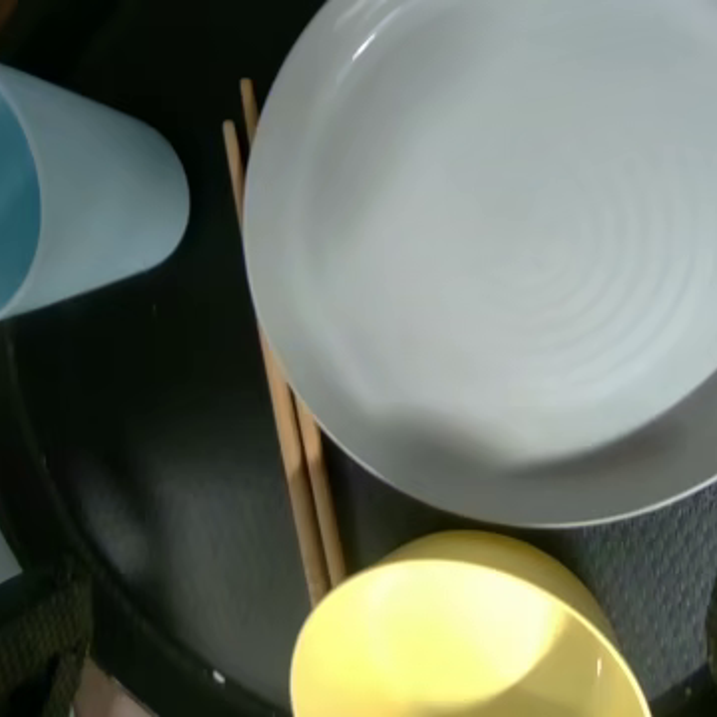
**Question:** Is the plate near (x=566, y=190) less than 10 inches from where the fingers end? (yes/no)
**Answer:** Yes

